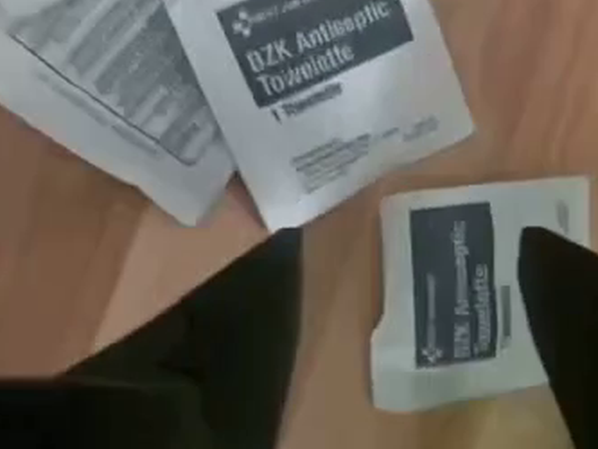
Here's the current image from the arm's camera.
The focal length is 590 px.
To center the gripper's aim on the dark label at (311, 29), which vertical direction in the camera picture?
up
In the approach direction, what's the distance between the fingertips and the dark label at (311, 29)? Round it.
1 inch
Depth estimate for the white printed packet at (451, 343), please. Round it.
5 inches
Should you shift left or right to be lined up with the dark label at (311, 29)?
left
